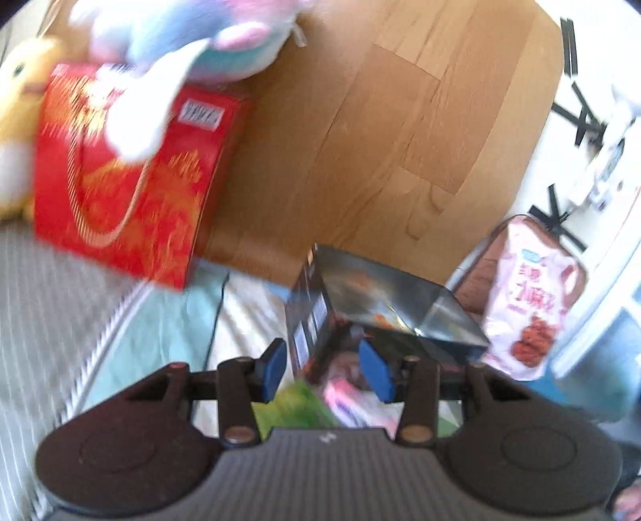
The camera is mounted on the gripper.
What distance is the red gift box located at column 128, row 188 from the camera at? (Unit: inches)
7.9 inches
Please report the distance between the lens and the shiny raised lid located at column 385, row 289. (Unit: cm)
28.1 centimetres
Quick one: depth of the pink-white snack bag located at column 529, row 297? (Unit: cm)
34.4 centimetres
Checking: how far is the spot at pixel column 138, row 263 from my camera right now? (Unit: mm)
239 millimetres
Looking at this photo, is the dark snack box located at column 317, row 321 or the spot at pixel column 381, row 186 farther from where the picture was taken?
the spot at pixel column 381, row 186
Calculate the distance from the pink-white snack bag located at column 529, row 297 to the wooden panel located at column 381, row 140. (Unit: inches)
11.3 inches
